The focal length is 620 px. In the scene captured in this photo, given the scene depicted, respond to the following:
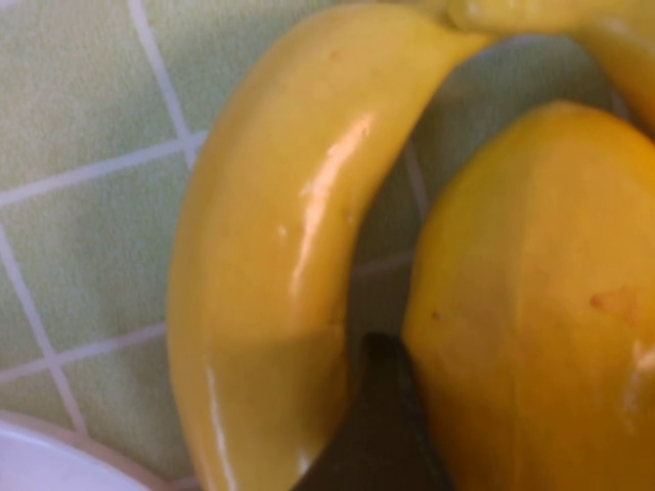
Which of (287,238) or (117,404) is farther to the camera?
(117,404)

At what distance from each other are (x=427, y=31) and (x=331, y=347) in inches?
2.25

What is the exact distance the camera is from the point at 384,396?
8.6 cm

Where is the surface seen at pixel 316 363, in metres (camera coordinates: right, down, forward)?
(-0.001, 0.019, 0.109)

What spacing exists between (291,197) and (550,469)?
0.189 feet

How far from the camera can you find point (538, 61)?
0.14 m

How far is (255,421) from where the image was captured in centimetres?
10.8

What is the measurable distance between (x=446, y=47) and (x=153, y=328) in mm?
94

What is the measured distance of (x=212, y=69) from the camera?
141 mm

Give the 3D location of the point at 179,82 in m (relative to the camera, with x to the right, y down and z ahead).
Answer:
(-0.033, -0.039, 0.141)

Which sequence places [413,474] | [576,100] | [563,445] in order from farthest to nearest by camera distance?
[576,100] → [563,445] → [413,474]

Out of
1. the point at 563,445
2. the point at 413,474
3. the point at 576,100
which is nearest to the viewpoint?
the point at 413,474

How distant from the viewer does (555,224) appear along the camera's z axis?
9.4 centimetres

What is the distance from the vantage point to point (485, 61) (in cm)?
14.0

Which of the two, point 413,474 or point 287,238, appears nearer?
point 413,474

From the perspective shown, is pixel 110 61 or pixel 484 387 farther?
pixel 110 61

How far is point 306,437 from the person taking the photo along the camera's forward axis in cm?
10.9

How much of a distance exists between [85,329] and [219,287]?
0.200ft

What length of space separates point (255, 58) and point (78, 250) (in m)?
0.06

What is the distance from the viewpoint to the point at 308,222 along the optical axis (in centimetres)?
10.6

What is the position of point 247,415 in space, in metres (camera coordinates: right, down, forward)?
(-0.013, 0.028, 0.108)

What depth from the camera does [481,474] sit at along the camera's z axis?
0.09 meters
